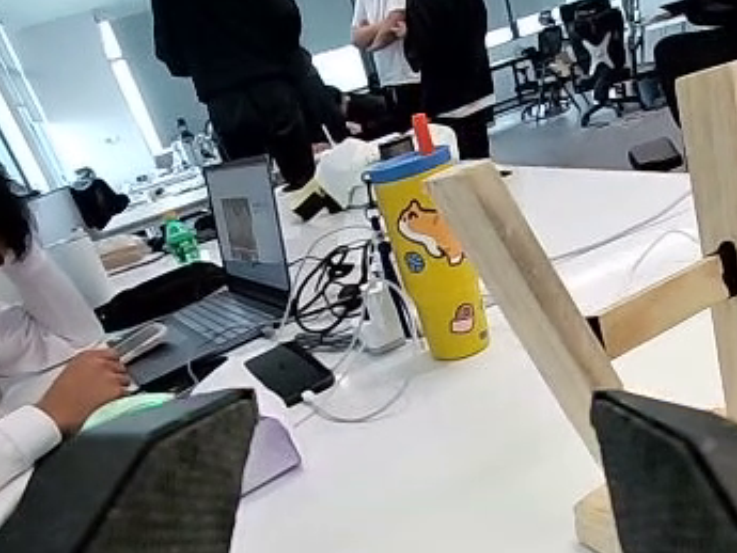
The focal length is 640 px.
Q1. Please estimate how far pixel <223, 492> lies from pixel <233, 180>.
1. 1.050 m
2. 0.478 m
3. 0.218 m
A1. 1

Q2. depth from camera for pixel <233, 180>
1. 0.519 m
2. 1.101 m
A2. 2

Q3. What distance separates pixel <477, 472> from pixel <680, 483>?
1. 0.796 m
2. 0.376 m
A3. 2

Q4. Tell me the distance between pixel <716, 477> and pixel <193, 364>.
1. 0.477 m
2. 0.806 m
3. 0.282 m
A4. 2

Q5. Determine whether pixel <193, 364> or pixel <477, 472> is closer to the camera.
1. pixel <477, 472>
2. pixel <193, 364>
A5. 1

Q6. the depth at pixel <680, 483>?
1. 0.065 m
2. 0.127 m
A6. 1

